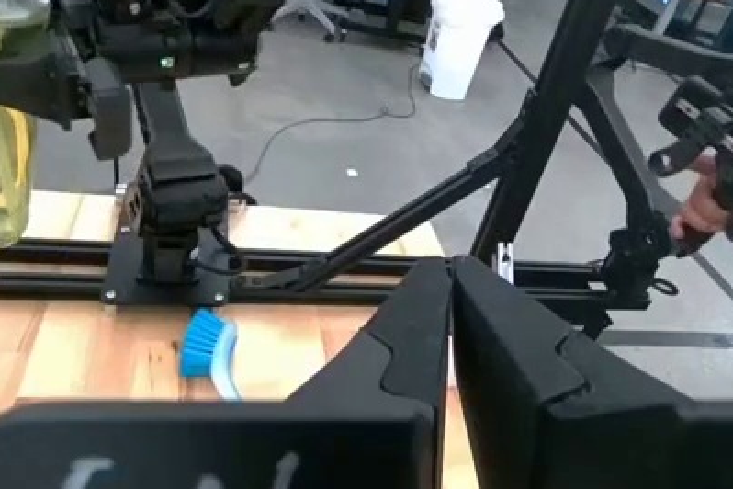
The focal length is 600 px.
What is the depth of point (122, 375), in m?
0.553
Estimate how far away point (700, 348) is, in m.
2.193
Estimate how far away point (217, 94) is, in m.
2.899
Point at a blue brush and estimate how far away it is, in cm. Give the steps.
Pixel: (212, 335)
Opposite edges: (180, 354), (232, 354)
Size in pixels = 232 - 180 = 52 px
Actual size ≈ 4.8 cm
Distance from the camera = focal length * actual size / size in pixels = 600 * 4.8 / 52 = 55.4 cm
